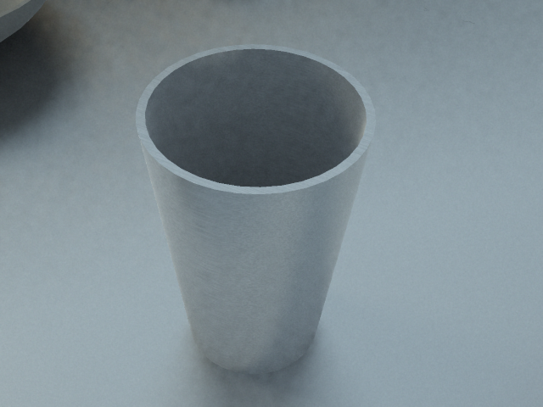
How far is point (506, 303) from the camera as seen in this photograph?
33.8 cm

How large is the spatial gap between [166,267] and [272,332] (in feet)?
0.27

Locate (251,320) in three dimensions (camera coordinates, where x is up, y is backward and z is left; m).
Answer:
(-0.042, -0.277, 0.007)

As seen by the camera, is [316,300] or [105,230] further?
[105,230]

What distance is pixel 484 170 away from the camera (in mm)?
400

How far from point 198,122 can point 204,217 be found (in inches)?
2.37

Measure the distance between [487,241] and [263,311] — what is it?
142mm

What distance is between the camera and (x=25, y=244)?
0.36 m

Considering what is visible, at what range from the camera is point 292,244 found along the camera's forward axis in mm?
245

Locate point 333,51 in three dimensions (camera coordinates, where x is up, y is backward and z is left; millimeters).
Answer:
(95, -476, -38)

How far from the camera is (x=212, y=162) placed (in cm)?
30.0

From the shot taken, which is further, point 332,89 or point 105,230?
point 105,230

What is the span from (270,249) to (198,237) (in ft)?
0.08

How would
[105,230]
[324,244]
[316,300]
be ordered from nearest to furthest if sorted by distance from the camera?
[324,244] → [316,300] → [105,230]

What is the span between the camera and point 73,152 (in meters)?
0.40

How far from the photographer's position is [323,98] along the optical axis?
0.28 meters

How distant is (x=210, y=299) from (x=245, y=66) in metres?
0.09

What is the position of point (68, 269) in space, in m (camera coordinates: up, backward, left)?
(-0.030, -0.347, 0.092)

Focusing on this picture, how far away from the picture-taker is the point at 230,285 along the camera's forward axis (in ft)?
0.86

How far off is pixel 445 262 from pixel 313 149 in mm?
102

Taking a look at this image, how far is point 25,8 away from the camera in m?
0.43

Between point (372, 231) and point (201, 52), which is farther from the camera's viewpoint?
point (372, 231)

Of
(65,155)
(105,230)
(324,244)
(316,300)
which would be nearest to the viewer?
(324,244)
